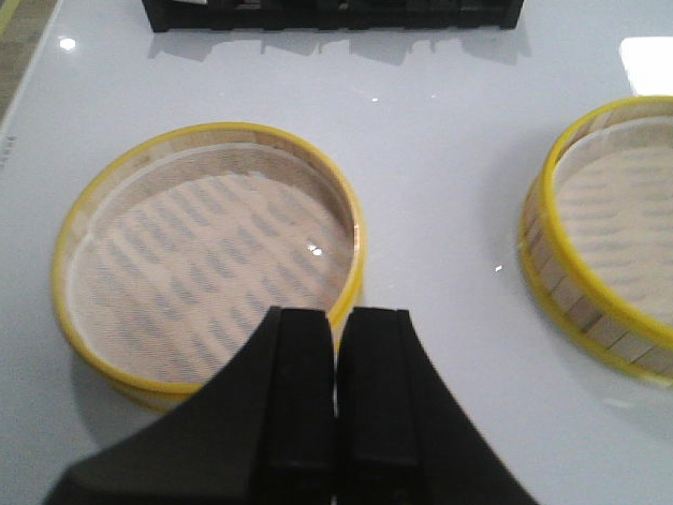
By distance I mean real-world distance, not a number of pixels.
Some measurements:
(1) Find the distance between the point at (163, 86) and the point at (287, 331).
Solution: 0.500m
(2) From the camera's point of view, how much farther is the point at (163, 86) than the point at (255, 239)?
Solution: 0.118m
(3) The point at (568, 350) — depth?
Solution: 0.393m
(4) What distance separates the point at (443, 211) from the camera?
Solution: 0.457m
